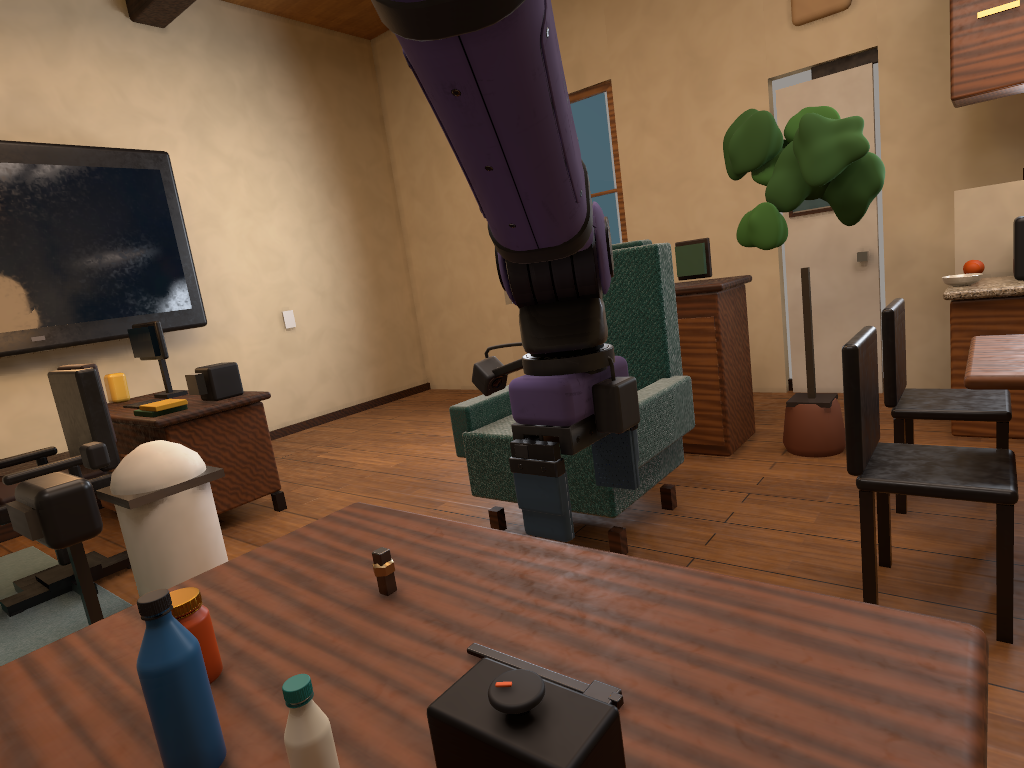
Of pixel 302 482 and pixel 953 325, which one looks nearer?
pixel 953 325

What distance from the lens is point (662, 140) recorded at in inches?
211.85

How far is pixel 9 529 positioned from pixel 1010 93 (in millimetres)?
7017

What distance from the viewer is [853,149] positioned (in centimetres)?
316.5

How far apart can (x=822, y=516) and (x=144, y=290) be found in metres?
5.126

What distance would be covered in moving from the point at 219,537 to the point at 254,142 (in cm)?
463.9

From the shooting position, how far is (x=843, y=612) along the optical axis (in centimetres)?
83.1

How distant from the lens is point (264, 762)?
27.80 inches

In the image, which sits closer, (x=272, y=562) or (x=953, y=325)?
(x=272, y=562)

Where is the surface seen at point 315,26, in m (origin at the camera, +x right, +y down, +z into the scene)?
(-2.167, -3.942, 6.657)

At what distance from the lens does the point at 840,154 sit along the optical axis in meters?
3.201

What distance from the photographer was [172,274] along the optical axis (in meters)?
5.104

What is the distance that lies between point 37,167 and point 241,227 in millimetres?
1789

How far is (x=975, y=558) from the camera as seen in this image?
7.659 feet

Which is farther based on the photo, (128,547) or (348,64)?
(348,64)

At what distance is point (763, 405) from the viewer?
4914 millimetres

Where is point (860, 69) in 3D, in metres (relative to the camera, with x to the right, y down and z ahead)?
(2.539, -2.292, 4.399)

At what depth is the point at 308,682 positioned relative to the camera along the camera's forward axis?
2.011 ft

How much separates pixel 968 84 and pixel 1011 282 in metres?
1.160

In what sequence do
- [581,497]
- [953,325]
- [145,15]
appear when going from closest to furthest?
[581,497]
[953,325]
[145,15]

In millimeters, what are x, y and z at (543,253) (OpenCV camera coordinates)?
(19, -80, 372)

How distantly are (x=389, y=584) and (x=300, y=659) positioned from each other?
193mm

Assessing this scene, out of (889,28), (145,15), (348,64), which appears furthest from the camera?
(348,64)
